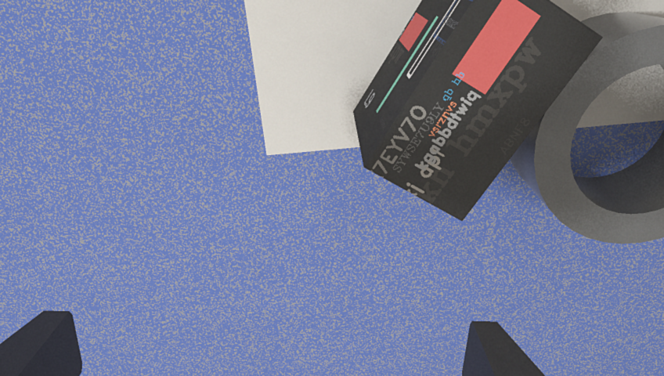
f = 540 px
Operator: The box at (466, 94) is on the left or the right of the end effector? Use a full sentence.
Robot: The box at (466, 94) lies to the gripper's right.
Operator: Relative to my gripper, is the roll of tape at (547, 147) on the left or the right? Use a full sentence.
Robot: To line up with the roll of tape at (547, 147), the gripper must shift right.
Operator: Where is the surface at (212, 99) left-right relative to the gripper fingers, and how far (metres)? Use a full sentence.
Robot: To be in line with the surface at (212, 99), the fingertips should slide 0.053 metres to the left.
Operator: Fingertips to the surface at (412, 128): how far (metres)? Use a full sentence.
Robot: The Euclidean distance from the gripper fingertips to the surface at (412, 128) is 0.125 metres.
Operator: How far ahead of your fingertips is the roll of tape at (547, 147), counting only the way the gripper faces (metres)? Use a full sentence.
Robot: The fingertips would draw even with the roll of tape at (547, 147) after a forward move of 0.155 metres.
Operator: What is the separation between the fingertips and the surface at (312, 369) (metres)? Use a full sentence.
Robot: The separation between the fingertips and the surface at (312, 369) measures 0.277 metres.
